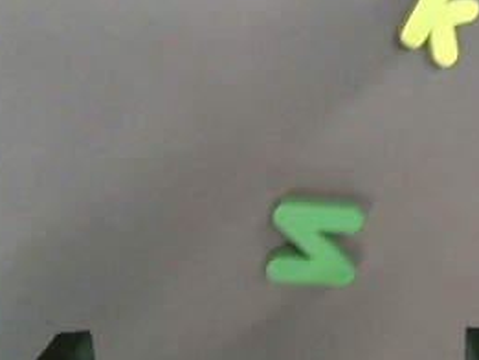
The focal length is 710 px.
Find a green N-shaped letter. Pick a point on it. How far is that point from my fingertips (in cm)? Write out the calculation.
Where the fingertips would meet: at (281, 346), depth ~ 16.4 cm
Green N-shaped letter: at (316, 243), depth ~ 25.2 cm
Ahead = object depth - fingertip depth = 25.2 - 16.4 = 8.8 cm
Right of the fingertips ~ 0.7 cm
Down from the fingertips ~ -0.5 cm
Straight-line distance = sqrt(ahead**2 + right**2 + down**2) = sqrt(8.8**2 + 0.7**2 + (-0.5)**2) = 8.8 cm
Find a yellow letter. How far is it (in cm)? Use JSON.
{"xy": [435, 10], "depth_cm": 24.0}
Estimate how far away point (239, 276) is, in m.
0.259
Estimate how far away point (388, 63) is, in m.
0.250
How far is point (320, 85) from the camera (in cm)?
24.9
